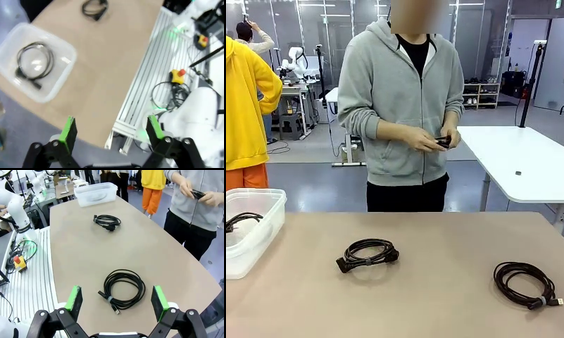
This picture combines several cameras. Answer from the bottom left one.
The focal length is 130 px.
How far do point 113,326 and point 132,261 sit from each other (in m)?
0.265

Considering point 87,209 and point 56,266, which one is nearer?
point 56,266

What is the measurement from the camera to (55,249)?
590mm

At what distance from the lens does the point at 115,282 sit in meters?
0.445

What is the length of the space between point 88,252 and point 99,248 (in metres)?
0.056

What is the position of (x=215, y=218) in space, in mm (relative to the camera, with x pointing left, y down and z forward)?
(-581, -219, 520)

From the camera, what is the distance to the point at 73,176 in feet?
7.935

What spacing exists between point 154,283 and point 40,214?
1978 millimetres

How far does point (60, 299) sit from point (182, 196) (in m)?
0.803

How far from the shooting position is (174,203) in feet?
2.297

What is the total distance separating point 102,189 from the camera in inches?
32.84

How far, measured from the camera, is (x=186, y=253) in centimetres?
52.3

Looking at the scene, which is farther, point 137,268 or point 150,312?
point 137,268

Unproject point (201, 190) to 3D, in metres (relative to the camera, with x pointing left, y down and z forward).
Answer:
(-0.449, -0.333, 0.460)

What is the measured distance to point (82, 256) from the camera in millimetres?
546

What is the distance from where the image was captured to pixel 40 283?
0.626 m

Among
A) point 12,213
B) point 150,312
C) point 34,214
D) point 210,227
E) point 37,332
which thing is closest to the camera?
point 37,332

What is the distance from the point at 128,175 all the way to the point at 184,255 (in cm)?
179.8

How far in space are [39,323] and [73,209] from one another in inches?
37.04

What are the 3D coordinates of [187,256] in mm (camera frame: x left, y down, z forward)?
(-343, -3, 510)

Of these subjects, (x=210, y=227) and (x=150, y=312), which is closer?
(x=150, y=312)

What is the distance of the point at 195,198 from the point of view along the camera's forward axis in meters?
0.528

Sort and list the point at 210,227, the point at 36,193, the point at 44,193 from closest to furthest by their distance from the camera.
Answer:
the point at 210,227 → the point at 36,193 → the point at 44,193
